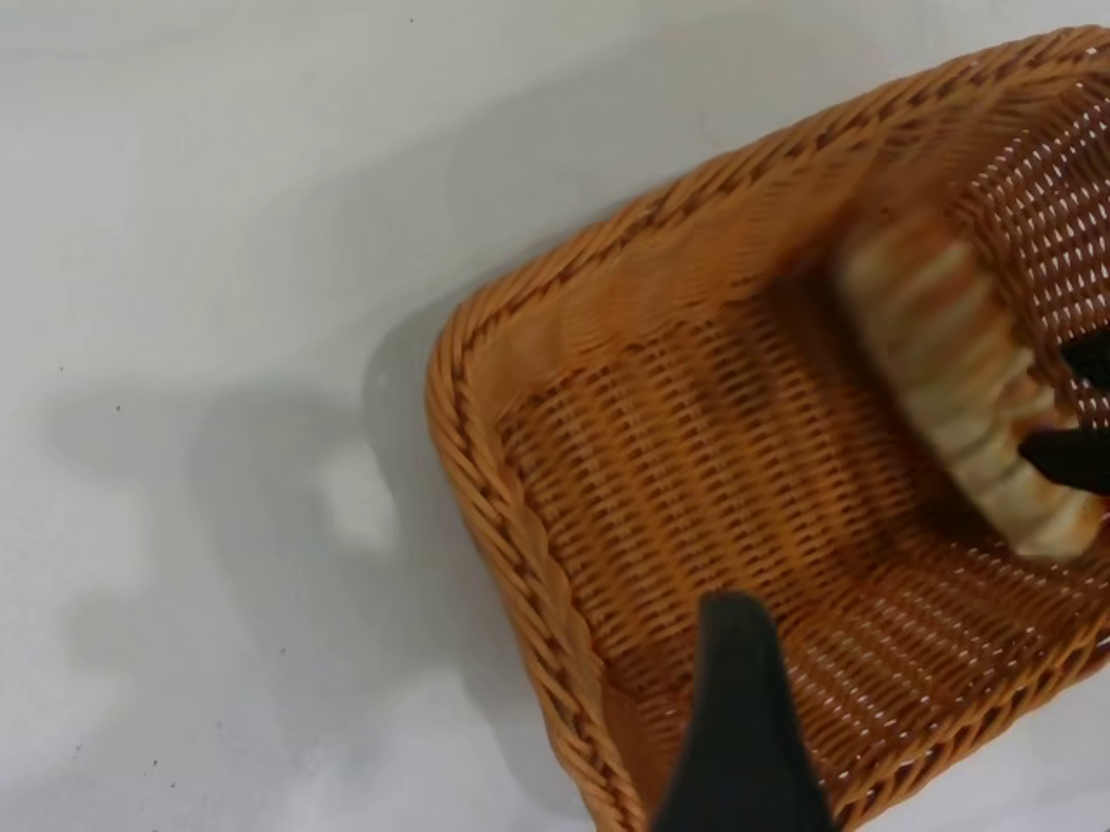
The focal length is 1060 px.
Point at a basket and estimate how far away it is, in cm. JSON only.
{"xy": [665, 429], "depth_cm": 41.2}
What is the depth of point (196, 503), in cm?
37.4
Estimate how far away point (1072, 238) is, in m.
0.43
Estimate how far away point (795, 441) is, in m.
0.43
